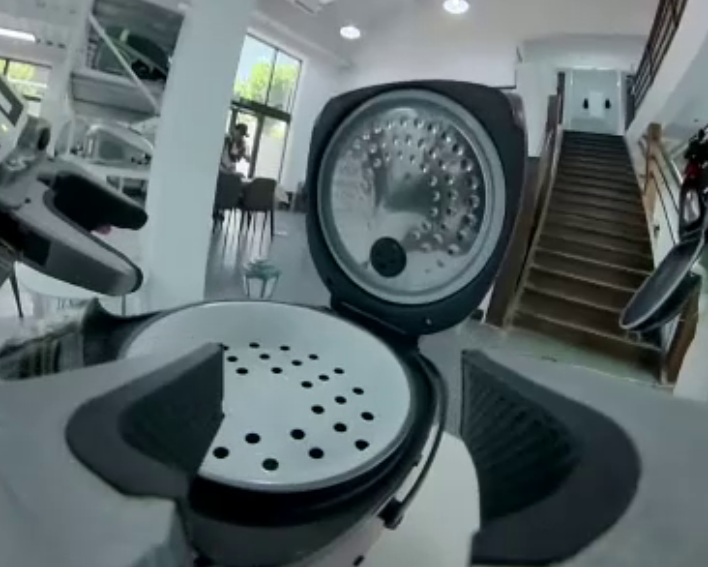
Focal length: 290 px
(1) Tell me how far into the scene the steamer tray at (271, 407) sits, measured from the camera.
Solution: Approximately 24.6 centimeters.
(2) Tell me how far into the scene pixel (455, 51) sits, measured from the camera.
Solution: Approximately 458.9 centimeters.
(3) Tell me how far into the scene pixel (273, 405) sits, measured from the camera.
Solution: Approximately 24.8 centimeters.
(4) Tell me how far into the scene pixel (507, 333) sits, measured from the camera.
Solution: Approximately 204.5 centimeters.
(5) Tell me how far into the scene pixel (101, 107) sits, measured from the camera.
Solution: Approximately 136.8 centimeters.
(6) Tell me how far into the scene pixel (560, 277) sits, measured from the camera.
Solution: Approximately 229.9 centimeters.
